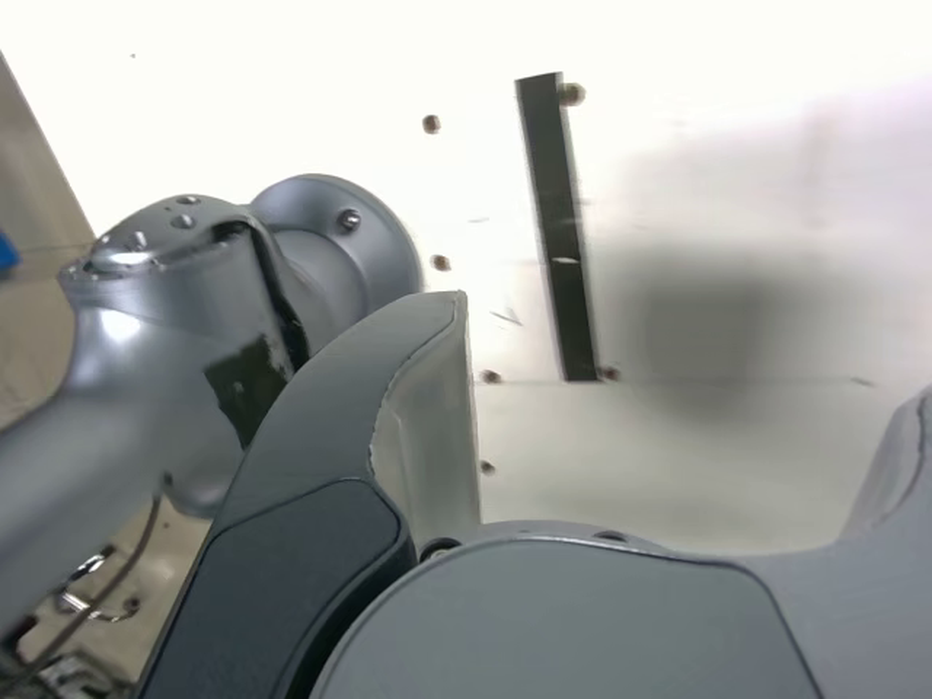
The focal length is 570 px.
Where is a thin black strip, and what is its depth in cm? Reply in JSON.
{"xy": [539, 98], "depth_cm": 23.7}
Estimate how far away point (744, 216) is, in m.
0.237
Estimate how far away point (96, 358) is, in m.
0.189
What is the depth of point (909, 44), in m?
0.195
